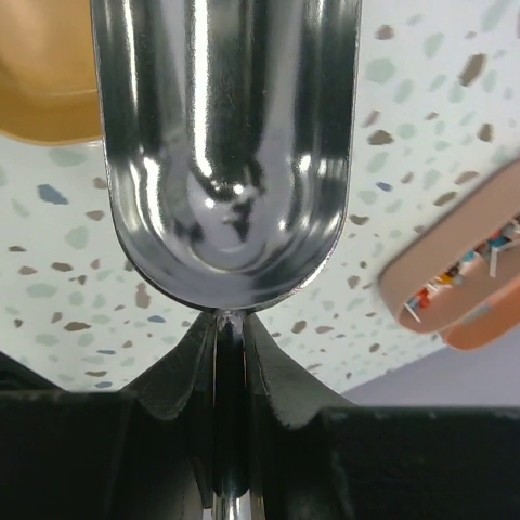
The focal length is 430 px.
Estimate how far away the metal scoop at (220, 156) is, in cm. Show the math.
True size ~ 6.9 cm
Edges: (105, 156), (349, 156)
Size in pixels = 349 - 105 = 244 px
Distance = focal length * true size / size in pixels = 430 * 6.9 / 244 = 12.2 cm
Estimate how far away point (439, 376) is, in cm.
60.2
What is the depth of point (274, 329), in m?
0.432
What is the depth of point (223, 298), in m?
0.124
